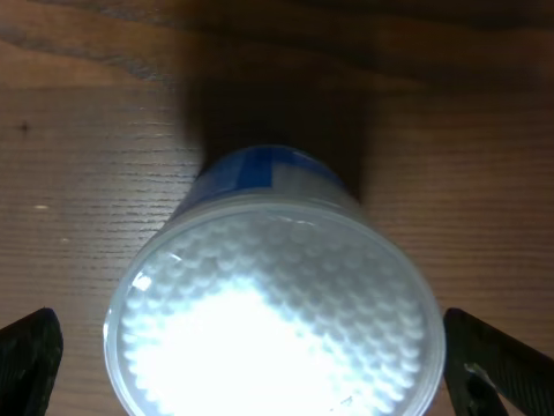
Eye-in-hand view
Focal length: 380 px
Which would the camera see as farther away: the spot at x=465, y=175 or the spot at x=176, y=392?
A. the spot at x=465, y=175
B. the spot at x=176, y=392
A
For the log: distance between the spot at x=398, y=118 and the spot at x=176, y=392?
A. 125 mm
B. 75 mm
A
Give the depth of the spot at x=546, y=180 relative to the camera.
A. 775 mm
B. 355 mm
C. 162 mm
C
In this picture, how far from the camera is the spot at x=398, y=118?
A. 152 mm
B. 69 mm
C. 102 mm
A
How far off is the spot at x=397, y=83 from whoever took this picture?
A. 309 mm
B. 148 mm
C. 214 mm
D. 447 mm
B
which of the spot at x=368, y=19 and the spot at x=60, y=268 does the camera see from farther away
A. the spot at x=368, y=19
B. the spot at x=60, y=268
B
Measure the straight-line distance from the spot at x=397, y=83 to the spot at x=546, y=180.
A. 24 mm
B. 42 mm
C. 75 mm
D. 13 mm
C
